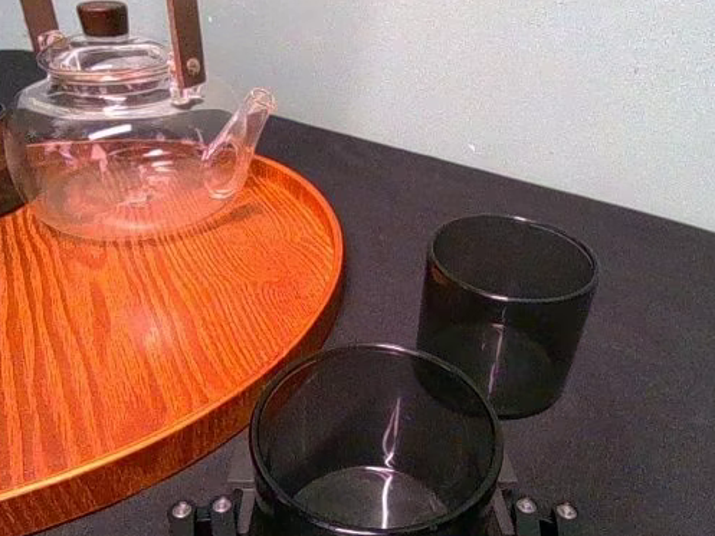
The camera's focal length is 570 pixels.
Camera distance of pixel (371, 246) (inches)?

13.7 in.

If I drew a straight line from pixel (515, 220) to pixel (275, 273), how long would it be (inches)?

5.2 in.

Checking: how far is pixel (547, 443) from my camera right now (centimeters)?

22.0 cm.

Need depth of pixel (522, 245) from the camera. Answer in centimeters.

25.8 cm.

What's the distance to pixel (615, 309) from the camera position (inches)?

11.7 in.

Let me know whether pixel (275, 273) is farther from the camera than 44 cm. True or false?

False.

